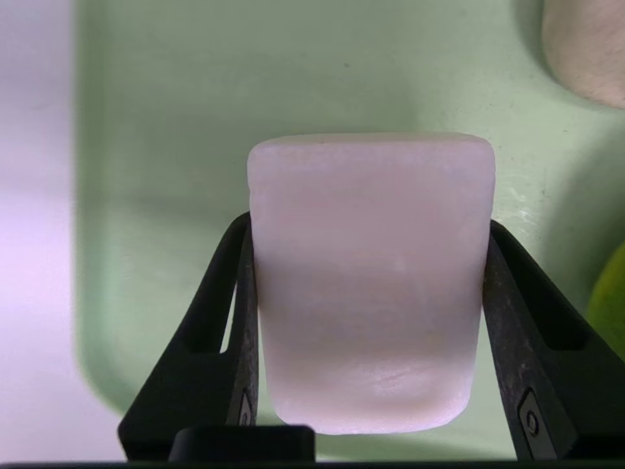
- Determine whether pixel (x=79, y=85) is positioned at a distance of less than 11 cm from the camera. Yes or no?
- No.
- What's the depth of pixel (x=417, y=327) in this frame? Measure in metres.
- 0.117 m.
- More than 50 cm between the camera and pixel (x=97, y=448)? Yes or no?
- No.
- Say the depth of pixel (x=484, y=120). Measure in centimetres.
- 13.9 cm.
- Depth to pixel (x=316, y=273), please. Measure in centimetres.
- 11.4 cm.
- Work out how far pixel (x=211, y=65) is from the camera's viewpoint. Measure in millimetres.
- 140 mm.
